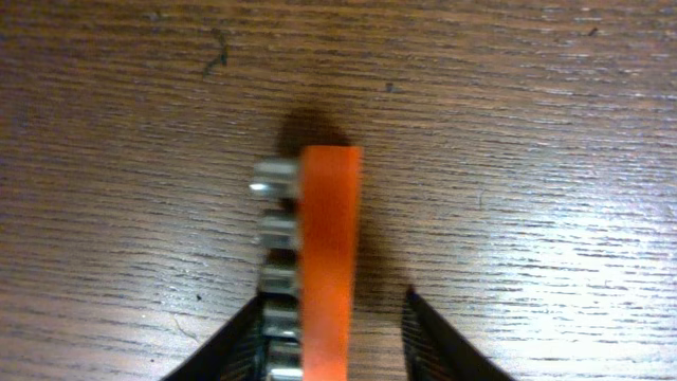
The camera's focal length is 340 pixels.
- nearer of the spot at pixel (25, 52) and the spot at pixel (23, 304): The spot at pixel (25, 52).
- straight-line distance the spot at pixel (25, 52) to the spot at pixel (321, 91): 2.4 in.
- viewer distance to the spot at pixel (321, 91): 2.8 in.
